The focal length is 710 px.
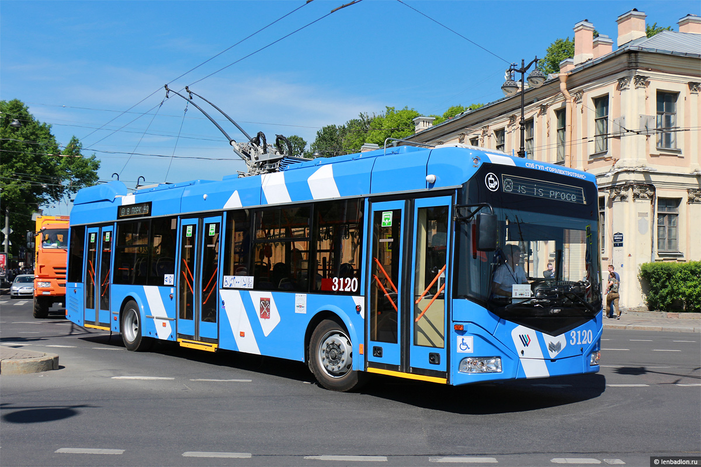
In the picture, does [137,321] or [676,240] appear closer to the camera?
[137,321]

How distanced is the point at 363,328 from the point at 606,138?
23.4 m

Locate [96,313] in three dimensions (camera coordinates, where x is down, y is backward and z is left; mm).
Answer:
(1724, -15391, 5488)

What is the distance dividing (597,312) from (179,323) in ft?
23.7

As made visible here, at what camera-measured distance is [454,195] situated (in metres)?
8.08

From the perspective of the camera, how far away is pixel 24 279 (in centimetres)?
4056

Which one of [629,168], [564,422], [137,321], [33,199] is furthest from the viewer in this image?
[33,199]

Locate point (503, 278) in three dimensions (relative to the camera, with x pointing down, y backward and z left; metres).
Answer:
(0.50, -7.91, -1.70)

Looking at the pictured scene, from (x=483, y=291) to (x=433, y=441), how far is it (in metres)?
1.84

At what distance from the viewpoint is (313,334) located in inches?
385

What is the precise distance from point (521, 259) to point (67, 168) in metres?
54.2

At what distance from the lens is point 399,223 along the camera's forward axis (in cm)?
870

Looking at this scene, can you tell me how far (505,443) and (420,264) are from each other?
2.46 m

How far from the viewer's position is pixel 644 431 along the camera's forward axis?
711 cm

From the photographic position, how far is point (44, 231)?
24.5 m

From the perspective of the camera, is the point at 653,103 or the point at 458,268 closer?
the point at 458,268

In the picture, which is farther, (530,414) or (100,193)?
(100,193)

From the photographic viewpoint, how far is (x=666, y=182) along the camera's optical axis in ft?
93.3

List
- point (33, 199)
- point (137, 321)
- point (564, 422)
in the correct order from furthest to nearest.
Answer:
1. point (33, 199)
2. point (137, 321)
3. point (564, 422)

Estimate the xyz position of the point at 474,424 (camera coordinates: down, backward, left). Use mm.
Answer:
(2013, -7492, -1300)

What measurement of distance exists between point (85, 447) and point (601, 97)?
28.1 meters

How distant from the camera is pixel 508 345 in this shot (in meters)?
7.87

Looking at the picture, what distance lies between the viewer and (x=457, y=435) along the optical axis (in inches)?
274
